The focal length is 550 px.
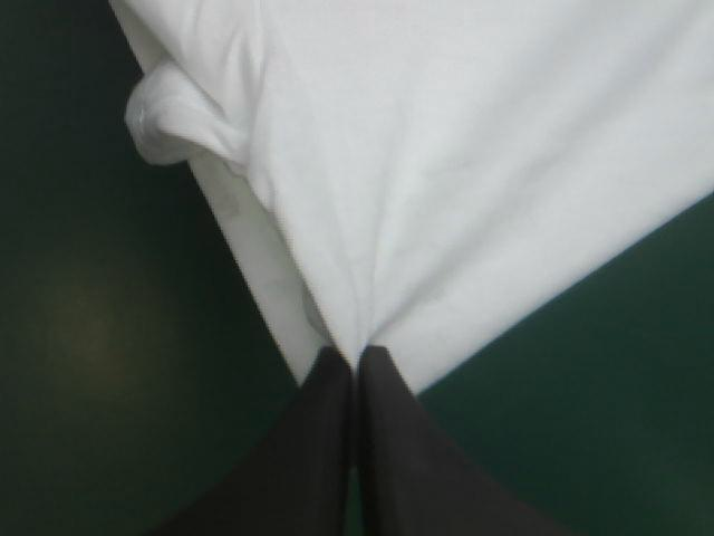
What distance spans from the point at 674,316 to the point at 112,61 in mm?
264

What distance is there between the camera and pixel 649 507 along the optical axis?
26.4 cm

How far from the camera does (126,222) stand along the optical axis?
0.224 meters

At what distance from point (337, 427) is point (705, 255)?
0.231 metres

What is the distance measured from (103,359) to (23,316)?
0.115ft

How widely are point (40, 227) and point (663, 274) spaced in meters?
0.265

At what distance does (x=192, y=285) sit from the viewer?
0.754 ft

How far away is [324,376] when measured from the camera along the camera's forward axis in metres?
0.099

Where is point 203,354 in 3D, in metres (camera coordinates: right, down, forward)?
(-0.063, 0.048, 0.234)

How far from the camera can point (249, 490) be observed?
2.65 inches

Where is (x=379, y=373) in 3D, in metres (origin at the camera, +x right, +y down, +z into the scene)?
(0.005, 0.024, 0.101)

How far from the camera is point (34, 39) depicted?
214 millimetres

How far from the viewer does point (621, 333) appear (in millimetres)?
252

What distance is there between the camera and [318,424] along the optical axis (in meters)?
0.084

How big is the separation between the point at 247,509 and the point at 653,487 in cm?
26.6

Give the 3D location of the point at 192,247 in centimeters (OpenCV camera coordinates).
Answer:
(-6.6, 0.3, 22.8)

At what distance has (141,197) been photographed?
0.224 metres
